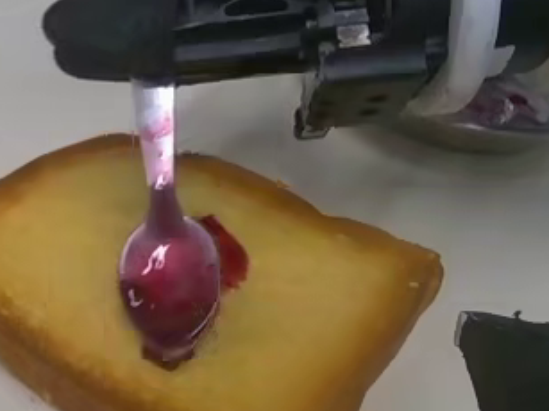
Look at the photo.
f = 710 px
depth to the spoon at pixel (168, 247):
17.5 cm.
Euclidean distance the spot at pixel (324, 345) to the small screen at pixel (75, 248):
Not visible.
